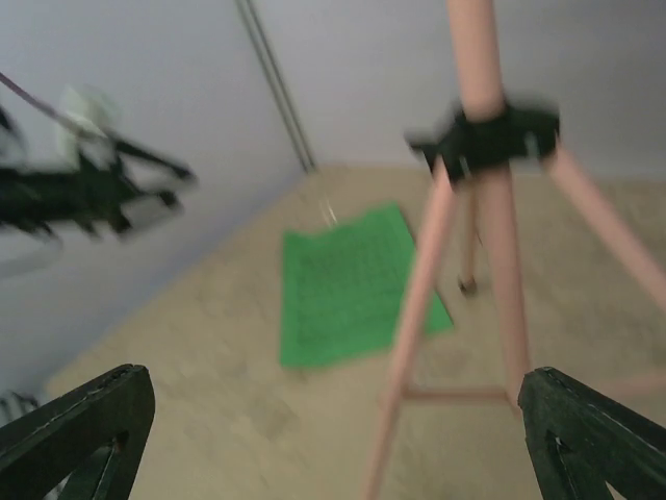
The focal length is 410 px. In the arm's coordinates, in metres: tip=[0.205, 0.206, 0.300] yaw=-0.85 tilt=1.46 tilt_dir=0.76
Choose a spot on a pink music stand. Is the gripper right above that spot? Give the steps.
Pink music stand: pixel (484, 208)
Spot straight below the gripper: below the picture
Offset right in the picture ≈ 0.069 m
Offset up in the picture ≈ 0.144 m
Picture right, in the arm's axes = (cos(yaw), sin(yaw)) = (cos(-0.85), sin(-0.85)) = (0.660, -0.751)
Picture up, in the arm's axes = (-sin(yaw), cos(yaw)) = (0.751, 0.660)
Move = offset right * picture right + offset up * picture up = 0.069 * (0.660, -0.751) + 0.144 * (0.751, 0.660) = (0.154, 0.043) m
Target = tip + move = (0.205, 0.206) + (0.154, 0.043) = (0.359, 0.249) m
Length of the move = sqrt(0.154^2 + 0.043^2) = 0.160 m
Lined up (within 0.02 m)? 0.160 >= 0.02, so no
